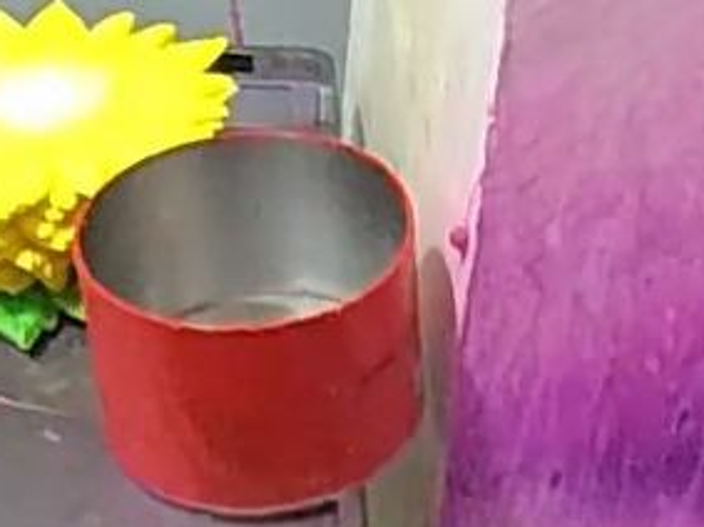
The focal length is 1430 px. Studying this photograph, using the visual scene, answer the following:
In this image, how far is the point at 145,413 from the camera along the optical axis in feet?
1.740

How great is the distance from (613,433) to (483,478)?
0.059m

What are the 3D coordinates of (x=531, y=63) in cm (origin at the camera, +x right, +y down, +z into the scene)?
(6.3, -7.1, 50.2)

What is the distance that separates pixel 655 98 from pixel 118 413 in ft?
0.757

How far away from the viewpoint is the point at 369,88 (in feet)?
2.845

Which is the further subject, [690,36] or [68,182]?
[68,182]

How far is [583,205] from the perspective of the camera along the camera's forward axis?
1.757ft

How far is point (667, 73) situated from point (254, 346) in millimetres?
174

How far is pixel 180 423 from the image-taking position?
524 millimetres

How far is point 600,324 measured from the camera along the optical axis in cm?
57.2

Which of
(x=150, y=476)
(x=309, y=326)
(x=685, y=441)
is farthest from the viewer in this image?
(x=685, y=441)

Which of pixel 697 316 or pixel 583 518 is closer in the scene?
pixel 697 316

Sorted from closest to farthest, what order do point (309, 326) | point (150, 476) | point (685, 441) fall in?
point (309, 326) < point (150, 476) < point (685, 441)

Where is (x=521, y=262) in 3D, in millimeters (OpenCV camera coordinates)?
(65, 0, 550)

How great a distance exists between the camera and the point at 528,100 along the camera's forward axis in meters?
0.512

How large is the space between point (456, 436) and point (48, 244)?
0.629 ft

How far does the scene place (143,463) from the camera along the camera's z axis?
1.799 feet

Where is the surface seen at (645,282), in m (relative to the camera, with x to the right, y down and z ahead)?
(0.116, 0.007, 0.560)

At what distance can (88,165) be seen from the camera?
1.979ft

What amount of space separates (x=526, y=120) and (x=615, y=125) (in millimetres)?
32

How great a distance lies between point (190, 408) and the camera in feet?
1.686

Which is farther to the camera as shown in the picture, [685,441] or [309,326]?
[685,441]
